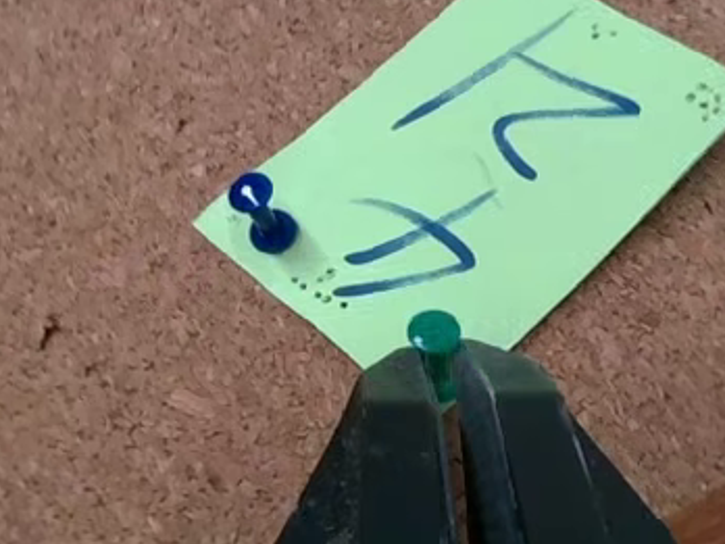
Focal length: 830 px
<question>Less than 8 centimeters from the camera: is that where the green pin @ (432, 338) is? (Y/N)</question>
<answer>N</answer>
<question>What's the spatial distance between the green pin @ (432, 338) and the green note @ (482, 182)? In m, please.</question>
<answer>Approximately 0.035 meters.</answer>
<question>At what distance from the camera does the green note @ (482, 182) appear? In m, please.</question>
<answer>Estimated at 0.132 meters.</answer>
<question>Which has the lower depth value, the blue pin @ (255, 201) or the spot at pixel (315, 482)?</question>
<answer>The spot at pixel (315, 482).</answer>
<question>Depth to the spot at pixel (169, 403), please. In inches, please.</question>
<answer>Somewhere near 4.6 inches.</answer>
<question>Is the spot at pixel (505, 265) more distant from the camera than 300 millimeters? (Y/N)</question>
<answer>N</answer>
